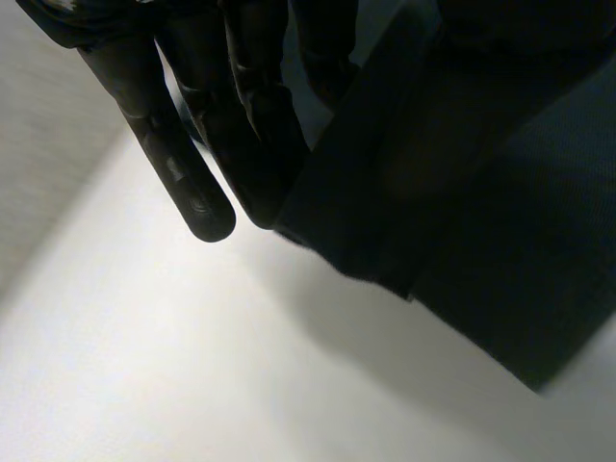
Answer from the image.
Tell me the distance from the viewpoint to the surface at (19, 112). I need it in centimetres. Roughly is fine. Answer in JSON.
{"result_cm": 52}
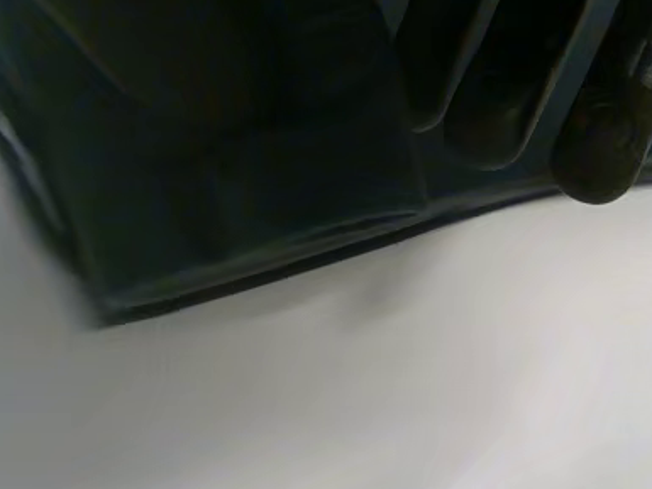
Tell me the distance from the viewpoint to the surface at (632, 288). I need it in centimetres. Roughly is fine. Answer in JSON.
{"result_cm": 25}
